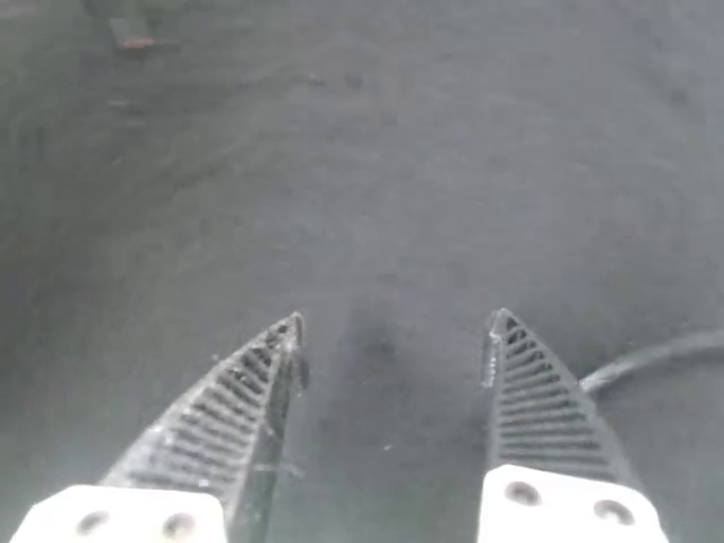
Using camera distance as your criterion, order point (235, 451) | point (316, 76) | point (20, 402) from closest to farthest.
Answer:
1. point (235, 451)
2. point (20, 402)
3. point (316, 76)

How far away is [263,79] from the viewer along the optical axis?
6.06 inches

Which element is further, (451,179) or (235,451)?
(451,179)

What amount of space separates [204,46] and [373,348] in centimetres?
10.2

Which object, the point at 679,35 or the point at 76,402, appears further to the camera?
the point at 679,35

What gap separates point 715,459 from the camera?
152 mm

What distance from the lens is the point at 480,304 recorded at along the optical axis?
0.495ft

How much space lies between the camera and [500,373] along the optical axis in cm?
10.7

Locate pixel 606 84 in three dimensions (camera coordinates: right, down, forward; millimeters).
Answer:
(81, -58, 167)

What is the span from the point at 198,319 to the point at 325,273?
3.7 cm

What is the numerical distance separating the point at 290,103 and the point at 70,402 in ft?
0.336

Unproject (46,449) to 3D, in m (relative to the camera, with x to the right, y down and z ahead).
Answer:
(-0.080, 0.048, 0.134)

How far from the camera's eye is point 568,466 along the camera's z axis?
0.280 feet

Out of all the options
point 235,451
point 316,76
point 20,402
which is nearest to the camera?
point 235,451

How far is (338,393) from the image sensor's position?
0.470 ft

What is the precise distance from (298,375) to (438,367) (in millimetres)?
45

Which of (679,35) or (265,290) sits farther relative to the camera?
(679,35)

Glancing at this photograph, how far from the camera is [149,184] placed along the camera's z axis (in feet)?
0.479

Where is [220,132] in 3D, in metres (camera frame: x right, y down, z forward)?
(-0.040, -0.038, 0.150)

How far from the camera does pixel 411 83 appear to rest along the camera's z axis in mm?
159

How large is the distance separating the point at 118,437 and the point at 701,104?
0.206m

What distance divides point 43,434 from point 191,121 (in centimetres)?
9.4

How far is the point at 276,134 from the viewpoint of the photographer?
0.152 meters
